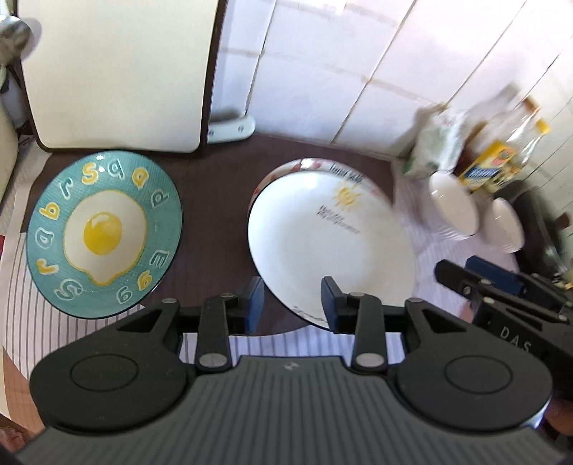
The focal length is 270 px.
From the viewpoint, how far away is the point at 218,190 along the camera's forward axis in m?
0.310

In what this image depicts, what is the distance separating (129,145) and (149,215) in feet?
0.366

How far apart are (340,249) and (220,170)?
0.176m

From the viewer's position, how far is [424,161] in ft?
1.341

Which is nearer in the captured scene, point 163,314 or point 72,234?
point 163,314

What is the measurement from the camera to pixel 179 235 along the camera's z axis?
0.244 meters

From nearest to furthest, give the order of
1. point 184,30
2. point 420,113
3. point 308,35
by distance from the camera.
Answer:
point 184,30 → point 308,35 → point 420,113

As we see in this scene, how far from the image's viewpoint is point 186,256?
25.9 cm

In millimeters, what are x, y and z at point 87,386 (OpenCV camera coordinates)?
(-50, 40, 42)

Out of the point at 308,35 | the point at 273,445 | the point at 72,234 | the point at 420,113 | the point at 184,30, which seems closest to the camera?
the point at 273,445

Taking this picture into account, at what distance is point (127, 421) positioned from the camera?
0.037 m

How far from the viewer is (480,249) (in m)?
0.426

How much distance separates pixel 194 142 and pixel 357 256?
244 millimetres

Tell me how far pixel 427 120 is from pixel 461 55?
5.32 inches

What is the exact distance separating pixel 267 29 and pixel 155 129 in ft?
0.585

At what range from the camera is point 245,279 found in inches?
10.63

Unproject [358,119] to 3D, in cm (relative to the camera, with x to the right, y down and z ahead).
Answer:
(10.7, -16.3, 38.5)

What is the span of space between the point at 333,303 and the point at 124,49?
30.0cm

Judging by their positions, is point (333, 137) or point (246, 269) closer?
point (246, 269)

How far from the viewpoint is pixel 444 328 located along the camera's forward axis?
0.075 meters

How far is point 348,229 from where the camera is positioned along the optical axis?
1.072 ft

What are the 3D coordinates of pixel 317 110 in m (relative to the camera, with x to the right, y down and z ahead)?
(0.040, -0.166, 0.367)

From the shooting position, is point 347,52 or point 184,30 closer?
point 184,30
